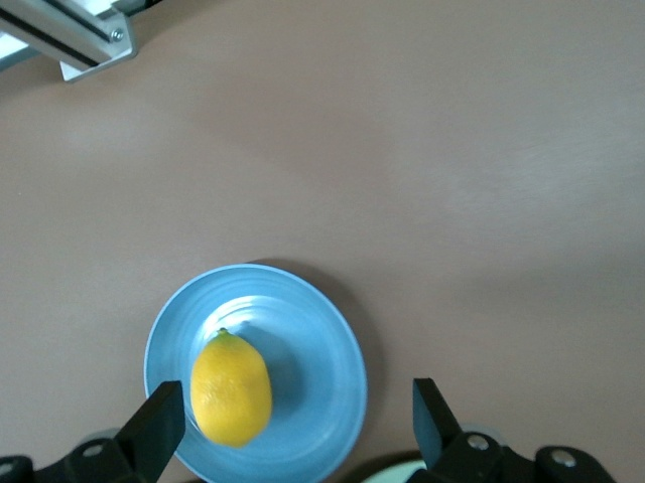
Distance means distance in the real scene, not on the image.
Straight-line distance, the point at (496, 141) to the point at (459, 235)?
About 3.2 inches
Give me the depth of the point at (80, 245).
About 15.4 inches
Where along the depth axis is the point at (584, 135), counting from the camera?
About 11.7 inches
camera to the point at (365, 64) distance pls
About 13.0 inches
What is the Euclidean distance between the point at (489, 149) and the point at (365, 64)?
About 4.9 inches
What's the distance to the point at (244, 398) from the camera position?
About 11.5 inches
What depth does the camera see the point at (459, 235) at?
About 12.5 inches
